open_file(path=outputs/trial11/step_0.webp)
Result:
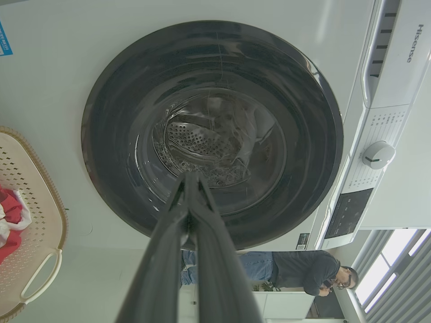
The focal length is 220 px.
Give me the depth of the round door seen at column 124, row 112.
14.7 in.
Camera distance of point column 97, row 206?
19.6 in.
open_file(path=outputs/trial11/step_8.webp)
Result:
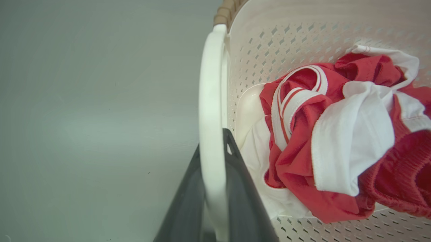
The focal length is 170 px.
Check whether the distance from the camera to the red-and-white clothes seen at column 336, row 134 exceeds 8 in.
Nope.
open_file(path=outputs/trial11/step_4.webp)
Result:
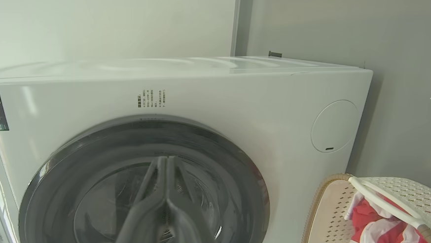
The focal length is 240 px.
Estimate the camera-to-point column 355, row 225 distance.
18.9 in.
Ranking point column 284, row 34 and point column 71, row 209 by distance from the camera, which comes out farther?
Point column 284, row 34.
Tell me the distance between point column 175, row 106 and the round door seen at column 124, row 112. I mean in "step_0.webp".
3.8 in.
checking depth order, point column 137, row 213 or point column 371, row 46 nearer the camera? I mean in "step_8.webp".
Point column 371, row 46.
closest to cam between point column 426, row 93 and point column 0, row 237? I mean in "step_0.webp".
Point column 0, row 237.
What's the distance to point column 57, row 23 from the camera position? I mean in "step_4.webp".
33.3 in.
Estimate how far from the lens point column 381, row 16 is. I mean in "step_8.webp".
6.1 in.
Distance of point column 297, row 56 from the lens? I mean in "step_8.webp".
7.6 in.
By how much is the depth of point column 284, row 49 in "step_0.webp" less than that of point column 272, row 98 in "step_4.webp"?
4.8 in.
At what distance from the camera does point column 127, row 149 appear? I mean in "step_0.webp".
16.5 in.
